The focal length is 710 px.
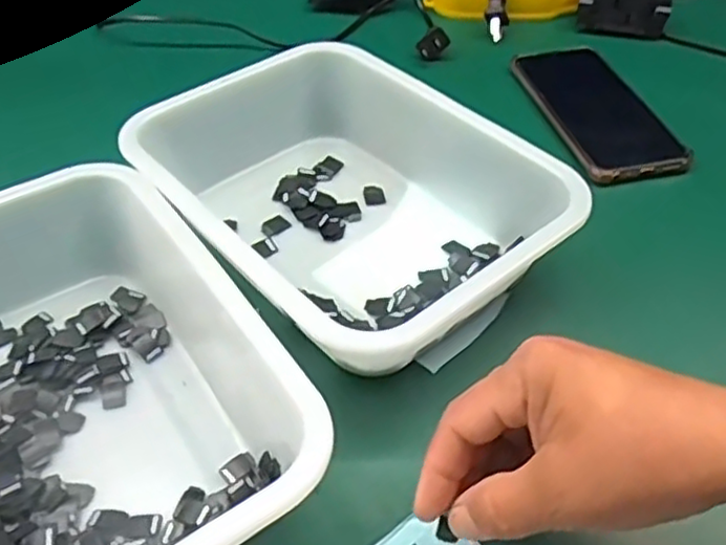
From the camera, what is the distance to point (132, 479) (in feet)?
1.10

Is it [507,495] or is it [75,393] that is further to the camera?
[75,393]

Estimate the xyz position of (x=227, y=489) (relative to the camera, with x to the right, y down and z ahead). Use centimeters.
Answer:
(-6.2, 10.0, 32.5)

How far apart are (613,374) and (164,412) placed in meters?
0.23

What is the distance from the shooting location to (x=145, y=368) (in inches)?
15.05

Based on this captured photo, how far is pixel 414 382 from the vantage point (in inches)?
15.03

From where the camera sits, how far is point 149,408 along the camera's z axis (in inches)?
14.44

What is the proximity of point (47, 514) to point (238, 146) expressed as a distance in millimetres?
293

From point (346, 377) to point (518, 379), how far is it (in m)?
0.14

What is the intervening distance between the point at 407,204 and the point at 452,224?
0.04 metres

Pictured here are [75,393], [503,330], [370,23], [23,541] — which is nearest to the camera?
[23,541]

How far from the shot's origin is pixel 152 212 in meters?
0.39

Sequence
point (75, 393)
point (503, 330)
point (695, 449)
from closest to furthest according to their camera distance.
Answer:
point (695, 449)
point (75, 393)
point (503, 330)

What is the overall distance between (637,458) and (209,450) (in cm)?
20.3

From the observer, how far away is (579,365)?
25.1cm

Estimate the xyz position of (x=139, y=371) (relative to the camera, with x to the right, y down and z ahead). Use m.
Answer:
(-0.120, 0.053, 0.381)

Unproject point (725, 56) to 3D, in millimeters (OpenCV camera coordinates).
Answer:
(325, -194, 636)

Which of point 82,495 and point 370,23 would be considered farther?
point 370,23

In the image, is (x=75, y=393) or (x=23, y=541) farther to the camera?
(x=75, y=393)

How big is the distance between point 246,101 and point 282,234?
4.60 inches

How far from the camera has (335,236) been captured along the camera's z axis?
45.5 centimetres

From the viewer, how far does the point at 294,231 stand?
457 millimetres

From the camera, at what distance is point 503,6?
630 millimetres
